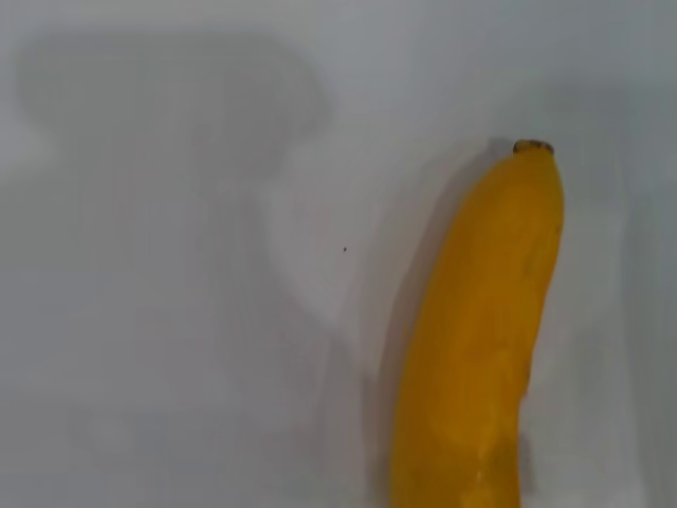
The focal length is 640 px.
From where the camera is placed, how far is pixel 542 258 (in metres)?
0.23

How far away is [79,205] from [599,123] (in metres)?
0.22

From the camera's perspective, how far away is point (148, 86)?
23.1cm

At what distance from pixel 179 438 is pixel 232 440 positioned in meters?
0.02

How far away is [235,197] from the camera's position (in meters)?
0.24

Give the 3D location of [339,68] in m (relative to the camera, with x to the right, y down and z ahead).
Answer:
(0.003, -0.073, 0.250)

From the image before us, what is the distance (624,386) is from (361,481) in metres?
0.12

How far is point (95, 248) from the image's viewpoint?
0.22 metres

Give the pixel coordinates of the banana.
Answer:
[481, 339]

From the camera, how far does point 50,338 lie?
0.716ft

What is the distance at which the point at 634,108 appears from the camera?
11.53 inches

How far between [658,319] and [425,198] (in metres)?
0.12

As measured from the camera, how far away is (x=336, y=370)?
24.4 centimetres

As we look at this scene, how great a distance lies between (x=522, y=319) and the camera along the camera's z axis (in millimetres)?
226

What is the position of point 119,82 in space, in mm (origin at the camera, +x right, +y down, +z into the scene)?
(-75, -62, 228)
